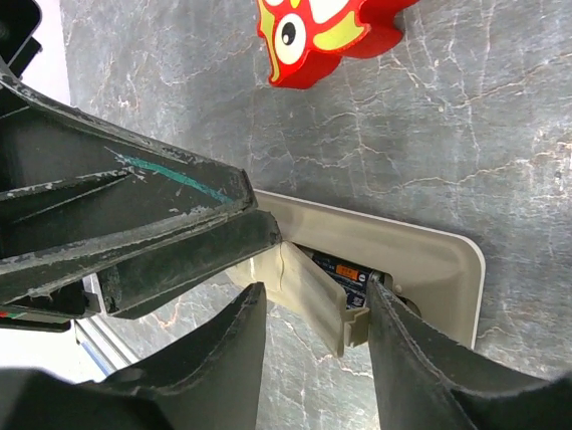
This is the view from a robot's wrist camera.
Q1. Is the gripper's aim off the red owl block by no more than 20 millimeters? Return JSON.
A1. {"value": false}

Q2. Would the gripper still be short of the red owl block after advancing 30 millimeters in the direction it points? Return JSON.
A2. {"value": true}

